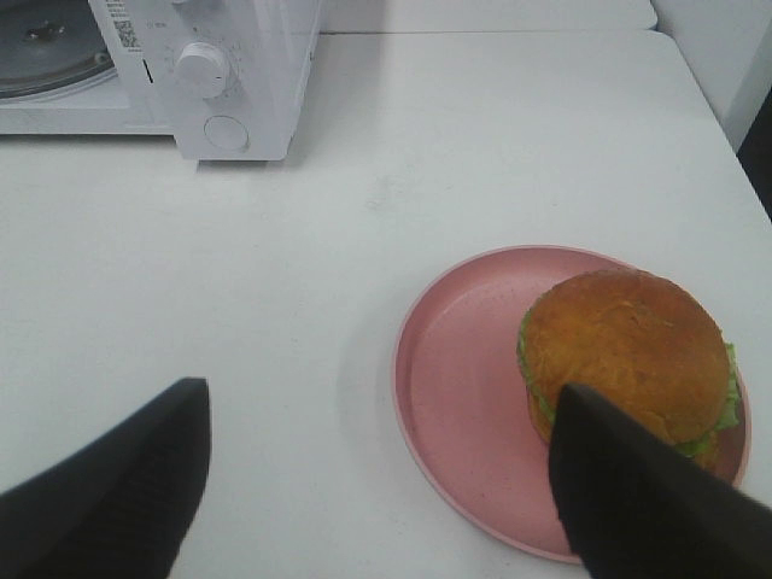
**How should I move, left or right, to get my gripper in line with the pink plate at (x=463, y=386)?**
right

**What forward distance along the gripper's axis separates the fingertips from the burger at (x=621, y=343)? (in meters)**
0.15 m

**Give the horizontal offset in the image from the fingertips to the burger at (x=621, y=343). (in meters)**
0.11 m right

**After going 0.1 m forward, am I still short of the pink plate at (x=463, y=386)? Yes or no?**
yes

